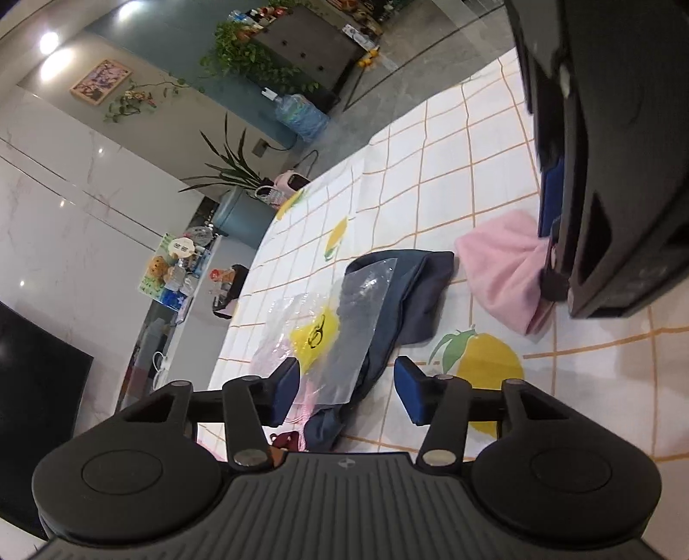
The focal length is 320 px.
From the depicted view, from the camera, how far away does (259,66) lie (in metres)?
2.014

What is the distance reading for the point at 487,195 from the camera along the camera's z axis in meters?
0.154

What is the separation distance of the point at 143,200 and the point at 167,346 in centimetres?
85.4

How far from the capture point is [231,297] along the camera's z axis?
1235 mm

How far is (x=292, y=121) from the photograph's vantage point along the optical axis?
2.178 m

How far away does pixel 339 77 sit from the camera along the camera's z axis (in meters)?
2.398

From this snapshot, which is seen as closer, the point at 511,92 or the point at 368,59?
the point at 511,92

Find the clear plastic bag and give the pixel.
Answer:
(340, 328)

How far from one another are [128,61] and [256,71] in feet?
3.392

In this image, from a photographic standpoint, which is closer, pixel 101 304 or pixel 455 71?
pixel 455 71

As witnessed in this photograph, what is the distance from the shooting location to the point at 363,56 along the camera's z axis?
244.5cm

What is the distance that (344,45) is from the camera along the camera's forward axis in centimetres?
249.4

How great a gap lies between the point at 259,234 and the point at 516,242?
60.10 inches

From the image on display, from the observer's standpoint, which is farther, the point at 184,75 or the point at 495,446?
the point at 184,75

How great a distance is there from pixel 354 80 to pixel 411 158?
2679 mm

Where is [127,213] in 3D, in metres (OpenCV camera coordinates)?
(-1.232, -0.423, 1.487)

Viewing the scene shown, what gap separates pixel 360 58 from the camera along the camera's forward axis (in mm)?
2625

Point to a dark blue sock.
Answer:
[405, 297]

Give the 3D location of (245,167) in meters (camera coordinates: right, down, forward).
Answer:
(-0.604, -0.729, 1.794)
